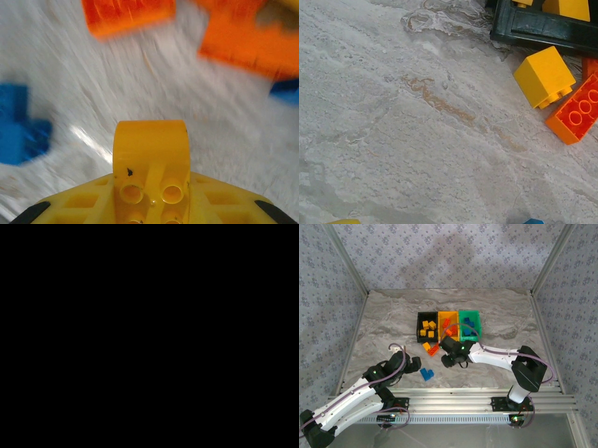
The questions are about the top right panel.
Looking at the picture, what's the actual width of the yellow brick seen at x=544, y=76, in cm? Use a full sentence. The yellow brick seen at x=544, y=76 has a width of 4.3 centimeters.
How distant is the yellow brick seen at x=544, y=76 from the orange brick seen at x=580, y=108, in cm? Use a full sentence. Measured in 3D, the distance from the orange brick seen at x=580, y=108 to the yellow brick seen at x=544, y=76 is 4.5 centimeters.
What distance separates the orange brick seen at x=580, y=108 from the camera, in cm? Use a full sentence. The distance from the camera to the orange brick seen at x=580, y=108 comes out to 21.3 centimeters.
